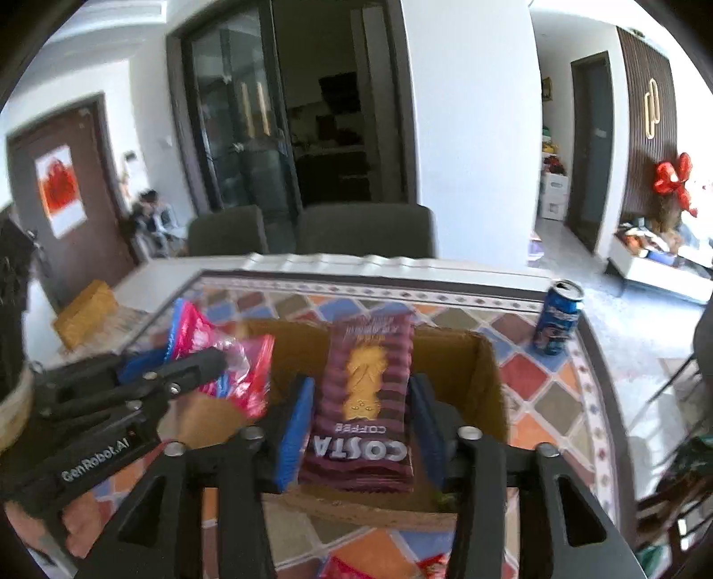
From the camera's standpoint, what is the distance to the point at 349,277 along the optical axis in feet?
1.926

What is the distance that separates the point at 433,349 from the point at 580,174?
3.411 m

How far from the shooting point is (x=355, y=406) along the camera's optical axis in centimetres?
10.7

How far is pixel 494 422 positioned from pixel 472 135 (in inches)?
48.12

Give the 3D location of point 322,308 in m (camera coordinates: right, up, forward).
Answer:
(-0.071, -0.003, 0.507)

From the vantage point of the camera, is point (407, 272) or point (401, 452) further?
point (407, 272)

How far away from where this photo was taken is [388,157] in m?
1.307

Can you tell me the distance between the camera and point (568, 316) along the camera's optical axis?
0.969 feet

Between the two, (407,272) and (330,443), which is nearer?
(330,443)

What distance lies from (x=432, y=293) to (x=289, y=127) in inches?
53.21

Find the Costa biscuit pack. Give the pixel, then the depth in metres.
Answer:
(363, 401), 0.108 metres

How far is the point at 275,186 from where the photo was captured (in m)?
1.524

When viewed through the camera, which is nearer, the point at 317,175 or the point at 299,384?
the point at 299,384

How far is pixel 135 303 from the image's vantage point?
629 mm

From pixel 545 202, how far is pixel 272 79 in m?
3.090

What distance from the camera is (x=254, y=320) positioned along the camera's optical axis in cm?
25.4

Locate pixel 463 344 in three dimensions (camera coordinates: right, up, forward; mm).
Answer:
(86, -31, 217)

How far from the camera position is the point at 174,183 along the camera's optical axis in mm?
1513
